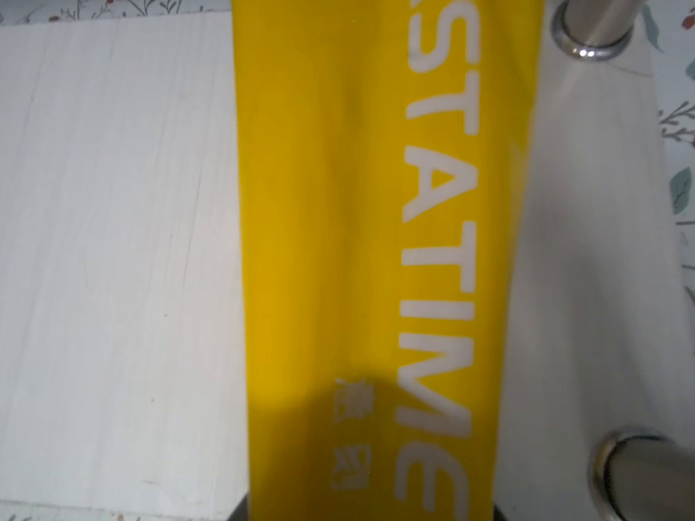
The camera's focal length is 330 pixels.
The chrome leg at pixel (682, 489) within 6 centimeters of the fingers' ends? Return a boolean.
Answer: False
